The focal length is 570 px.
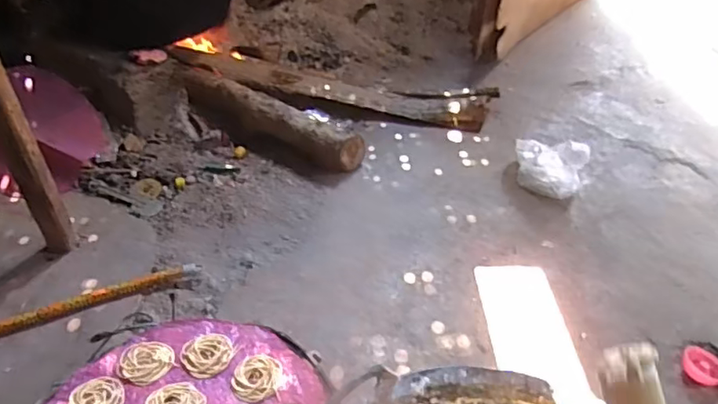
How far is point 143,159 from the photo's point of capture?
1332 mm

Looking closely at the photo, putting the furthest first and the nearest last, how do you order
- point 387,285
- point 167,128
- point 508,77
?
point 508,77
point 167,128
point 387,285

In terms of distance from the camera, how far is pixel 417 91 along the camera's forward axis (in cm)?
154.3

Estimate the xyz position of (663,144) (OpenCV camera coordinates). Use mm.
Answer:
(674, -126, 1367)

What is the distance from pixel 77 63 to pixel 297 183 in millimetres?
627

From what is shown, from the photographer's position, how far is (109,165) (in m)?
1.299

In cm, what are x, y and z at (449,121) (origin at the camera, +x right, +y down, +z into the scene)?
(21.2, -19.1, 141.2)

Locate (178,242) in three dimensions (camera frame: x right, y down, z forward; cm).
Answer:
(-37.1, 8.2, 113.5)

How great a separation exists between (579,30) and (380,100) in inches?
27.97

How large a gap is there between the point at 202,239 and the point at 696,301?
2.955ft

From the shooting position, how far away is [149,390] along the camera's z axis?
2.404 feet

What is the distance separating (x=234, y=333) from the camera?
0.808 m

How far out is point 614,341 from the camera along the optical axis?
0.957m

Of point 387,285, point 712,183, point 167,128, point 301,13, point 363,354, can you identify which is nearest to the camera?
point 363,354

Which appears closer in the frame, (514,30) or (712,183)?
(712,183)

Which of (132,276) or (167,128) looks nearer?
(132,276)

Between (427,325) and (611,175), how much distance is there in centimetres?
59.0

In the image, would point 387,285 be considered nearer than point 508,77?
Yes

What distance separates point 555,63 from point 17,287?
4.752ft

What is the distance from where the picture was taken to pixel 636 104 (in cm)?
149.7

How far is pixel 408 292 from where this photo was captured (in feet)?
3.369

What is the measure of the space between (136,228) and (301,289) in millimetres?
396

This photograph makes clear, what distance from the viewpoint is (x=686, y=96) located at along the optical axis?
1.513 m
